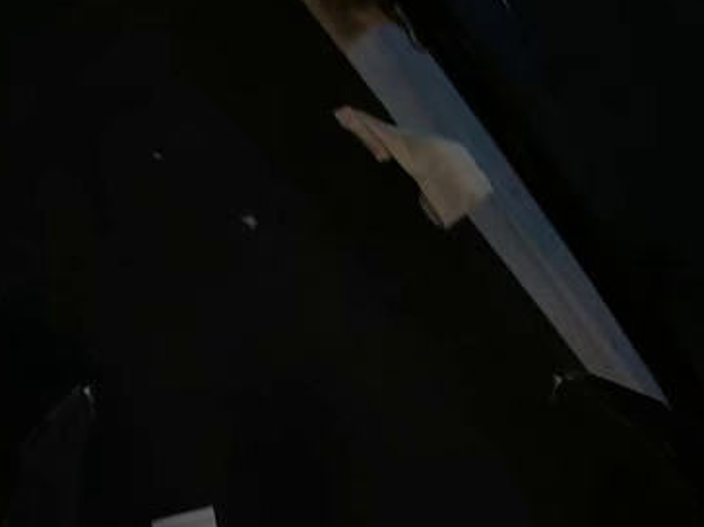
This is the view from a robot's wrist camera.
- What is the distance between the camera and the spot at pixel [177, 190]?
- Around 628mm
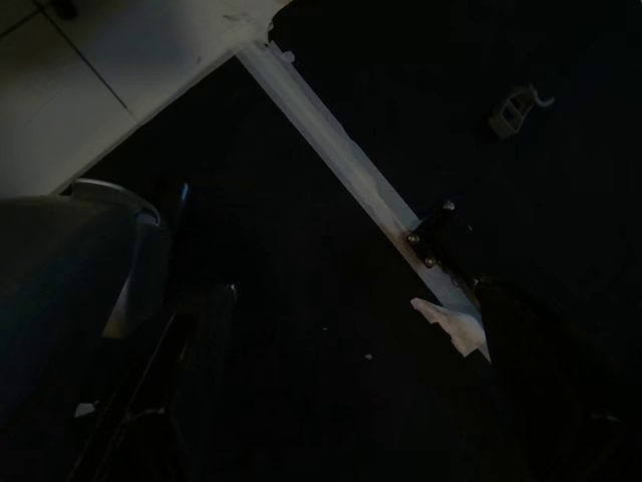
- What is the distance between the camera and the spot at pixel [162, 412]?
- Around 64mm
